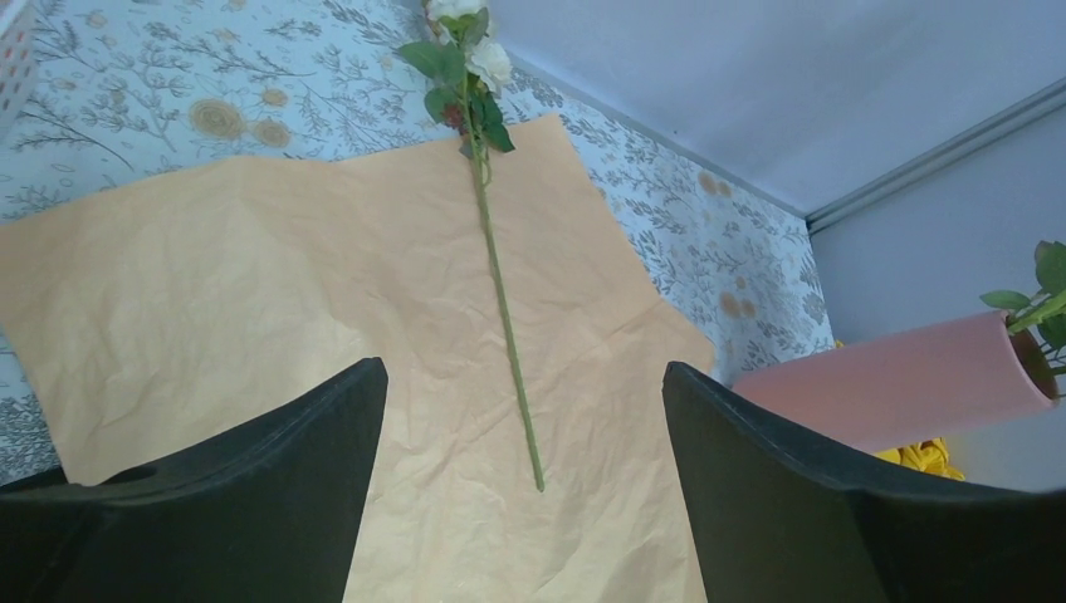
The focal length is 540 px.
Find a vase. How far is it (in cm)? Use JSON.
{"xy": [915, 386], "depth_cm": 48.3}
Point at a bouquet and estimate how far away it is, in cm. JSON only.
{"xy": [464, 62], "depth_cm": 56.0}
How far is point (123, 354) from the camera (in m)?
0.33
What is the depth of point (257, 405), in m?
0.36
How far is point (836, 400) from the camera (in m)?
0.54
